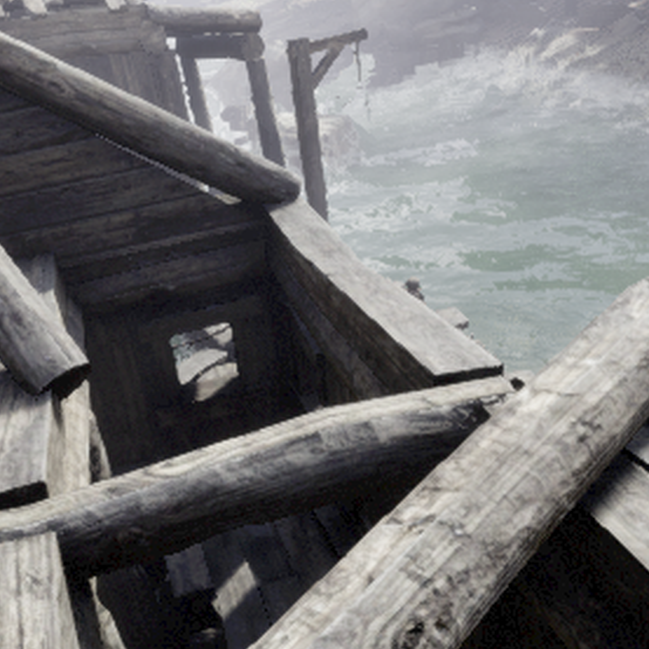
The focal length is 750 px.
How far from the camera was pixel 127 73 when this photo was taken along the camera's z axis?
15.3 m

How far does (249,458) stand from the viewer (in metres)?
3.46

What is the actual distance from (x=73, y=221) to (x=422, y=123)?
2908 centimetres

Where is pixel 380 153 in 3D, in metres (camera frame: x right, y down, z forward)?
(1.95, -6.61, 31.52)

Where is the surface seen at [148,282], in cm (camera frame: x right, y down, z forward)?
(-181, -43, 755)

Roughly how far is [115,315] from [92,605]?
15.4 ft

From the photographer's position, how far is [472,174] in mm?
27128

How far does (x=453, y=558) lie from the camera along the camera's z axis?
238 cm

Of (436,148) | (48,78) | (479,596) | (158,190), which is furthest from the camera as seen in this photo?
(436,148)

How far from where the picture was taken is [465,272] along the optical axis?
65.9 feet

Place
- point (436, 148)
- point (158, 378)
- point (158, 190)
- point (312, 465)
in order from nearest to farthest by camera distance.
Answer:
point (312, 465) < point (158, 190) < point (158, 378) < point (436, 148)

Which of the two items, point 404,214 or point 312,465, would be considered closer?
point 312,465

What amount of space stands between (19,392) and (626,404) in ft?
10.7

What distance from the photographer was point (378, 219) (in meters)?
24.6

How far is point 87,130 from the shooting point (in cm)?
688

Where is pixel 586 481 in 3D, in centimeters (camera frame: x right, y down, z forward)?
(94, 59, 294)

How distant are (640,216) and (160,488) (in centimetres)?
2057

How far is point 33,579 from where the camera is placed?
2.90 metres

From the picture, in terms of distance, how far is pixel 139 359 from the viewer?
8034 millimetres

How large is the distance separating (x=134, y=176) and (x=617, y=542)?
5548 millimetres

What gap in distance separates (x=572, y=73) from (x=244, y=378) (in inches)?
1154

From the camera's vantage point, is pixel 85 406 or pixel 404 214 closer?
pixel 85 406

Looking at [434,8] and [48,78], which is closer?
[48,78]
